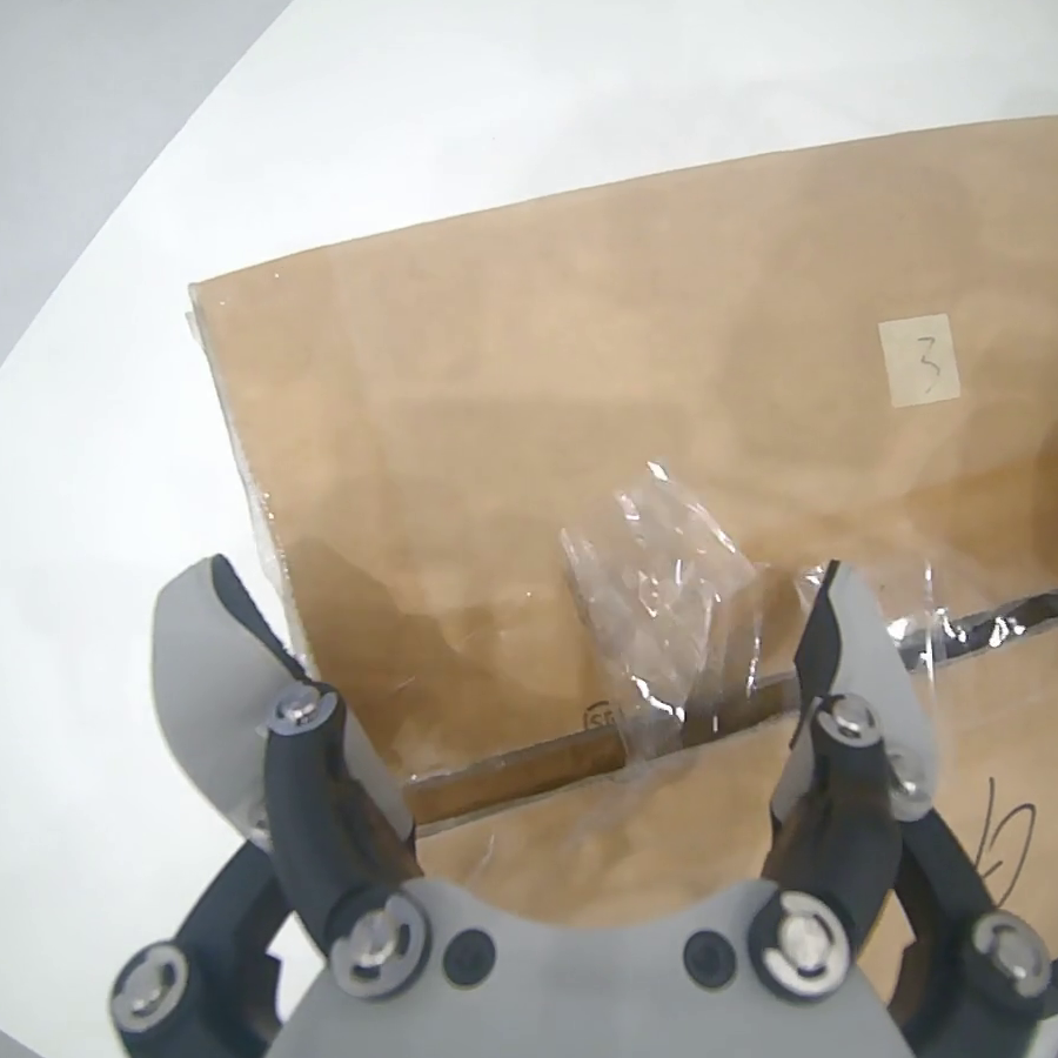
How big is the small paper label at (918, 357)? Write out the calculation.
Physical size ≈ 2.1 cm
Edge pixels: (911, 316), (927, 404)
Size in pixels = √((927 - 911)² + (404 - 316)²) = 89 px
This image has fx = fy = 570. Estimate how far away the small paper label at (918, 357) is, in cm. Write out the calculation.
Distance = focal length × physical size / size in pixels = 570 × 2.1 / 89 = 13.4 cm
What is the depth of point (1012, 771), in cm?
14.6
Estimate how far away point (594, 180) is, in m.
0.271
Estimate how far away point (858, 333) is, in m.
0.126
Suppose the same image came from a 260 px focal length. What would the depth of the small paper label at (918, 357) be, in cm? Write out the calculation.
Distance = focal length × physical size / size in pixels = 260 × 2.1 / 89 = 6.1 cm
